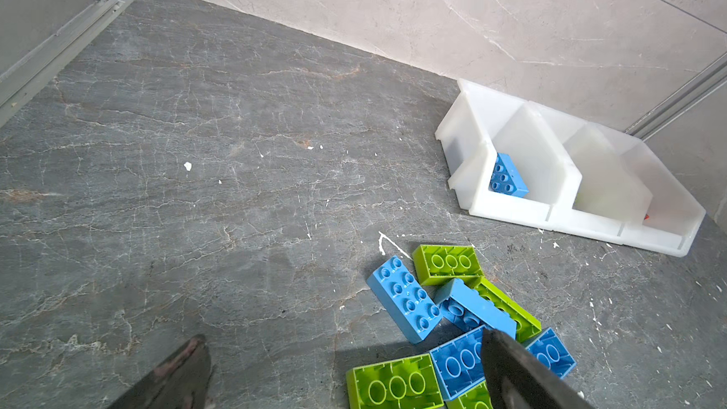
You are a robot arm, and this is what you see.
Q: Someone behind the camera is looking at the green brick seen at (529, 328). Which way should they turn their head to see the blue brick seen at (404, 298), right or left?
[A] right [B] left
A: B
Q: In image terms, which way, right or left, should the gripper shift to go from the green brick seen at (529, 328) over to the narrow lime green lego seen at (393, 389)?
[A] right [B] left
A: B
